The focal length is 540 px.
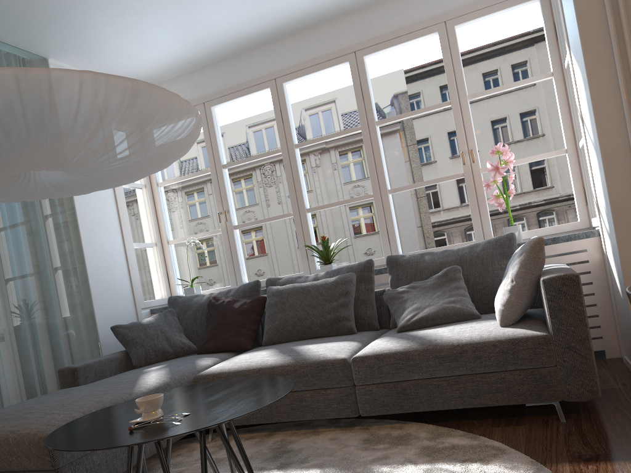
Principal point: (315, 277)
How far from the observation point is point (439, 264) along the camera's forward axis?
3403mm

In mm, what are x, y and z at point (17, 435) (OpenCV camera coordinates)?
(-1250, 664, 2286)

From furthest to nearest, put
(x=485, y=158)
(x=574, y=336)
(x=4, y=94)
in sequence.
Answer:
1. (x=485, y=158)
2. (x=574, y=336)
3. (x=4, y=94)

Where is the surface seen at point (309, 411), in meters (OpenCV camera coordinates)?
(-0.03, 0.70, 2.84)

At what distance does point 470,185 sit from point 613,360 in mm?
1497

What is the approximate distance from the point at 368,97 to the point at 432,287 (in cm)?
173

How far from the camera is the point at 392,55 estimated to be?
2712 cm

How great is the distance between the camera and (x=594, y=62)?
2.77 m

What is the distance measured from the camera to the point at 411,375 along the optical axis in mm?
2634

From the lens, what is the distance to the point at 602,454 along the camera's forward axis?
201cm

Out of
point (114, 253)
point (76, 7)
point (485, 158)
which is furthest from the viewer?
point (485, 158)

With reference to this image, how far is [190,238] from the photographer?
463cm

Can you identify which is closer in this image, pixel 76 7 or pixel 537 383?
pixel 537 383

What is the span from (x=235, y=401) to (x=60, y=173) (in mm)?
1359

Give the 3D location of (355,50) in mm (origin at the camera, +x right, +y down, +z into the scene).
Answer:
(304, -1738, 4165)

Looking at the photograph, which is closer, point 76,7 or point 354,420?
point 354,420

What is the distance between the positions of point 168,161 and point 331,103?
199 feet

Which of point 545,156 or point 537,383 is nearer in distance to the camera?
point 537,383

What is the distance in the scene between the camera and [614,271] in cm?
306

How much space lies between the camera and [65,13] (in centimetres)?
351

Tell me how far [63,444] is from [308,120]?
6275 centimetres

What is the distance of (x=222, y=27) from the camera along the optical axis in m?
4.07

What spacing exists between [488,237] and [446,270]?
811 millimetres
